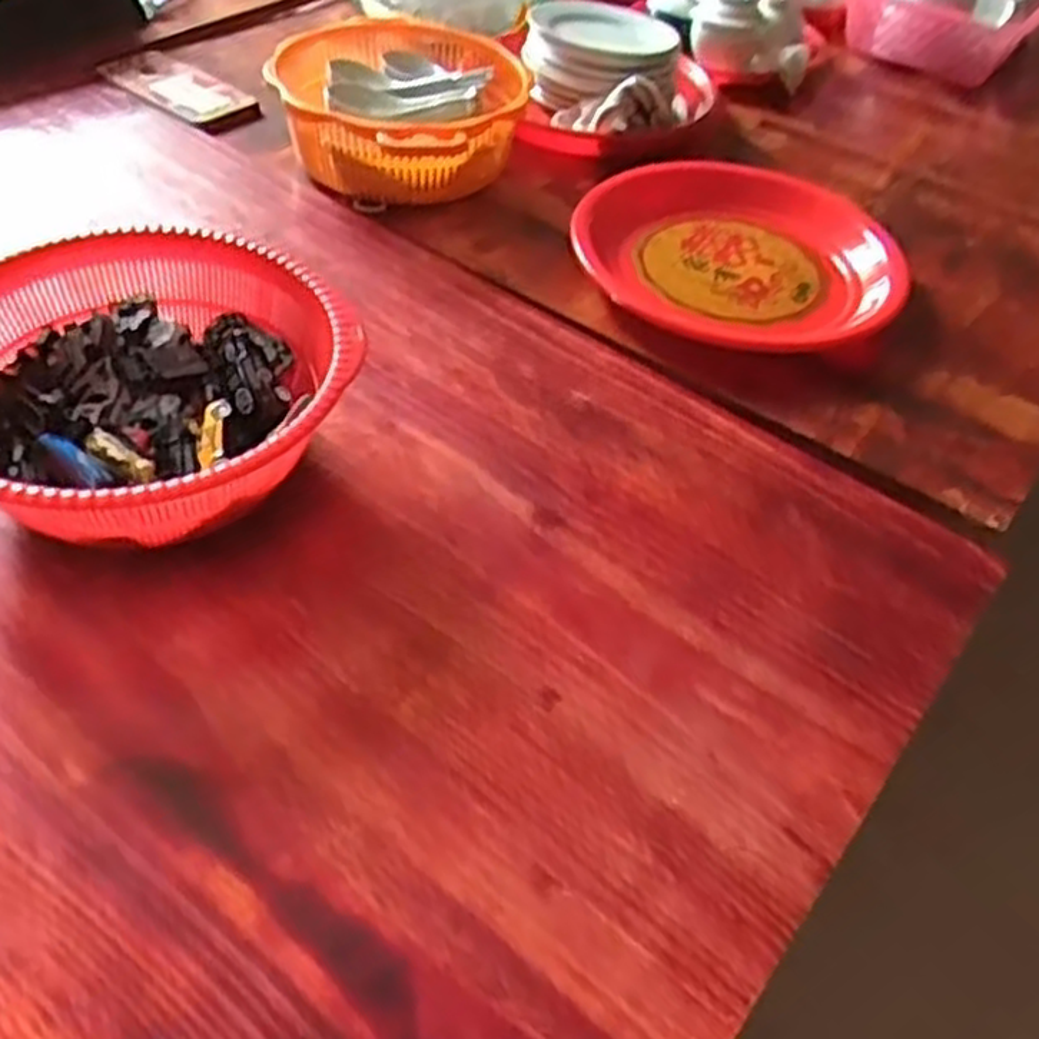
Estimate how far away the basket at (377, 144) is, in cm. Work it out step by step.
Endpoints: (262, 74), (528, 76)
Real size ≈ 23.2 cm
Size in pixels = √((528 − 262)² + (76 − 74)²) = 266 px
Focal length ≈ 1000 px
Depth = focal length × real size / size in pixels = 1000 × 23.2 / 266 = 87.2 cm
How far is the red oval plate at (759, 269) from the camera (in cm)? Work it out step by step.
Endpoints: (570, 226), (910, 288)
Real size ≈ 27.2 cm
Size in pixels = √((910 − 570)² + (288 − 226)²) = 346 px
Depth = focal length × real size / size in pixels = 1000 × 27.2 / 346 = 78.6 cm
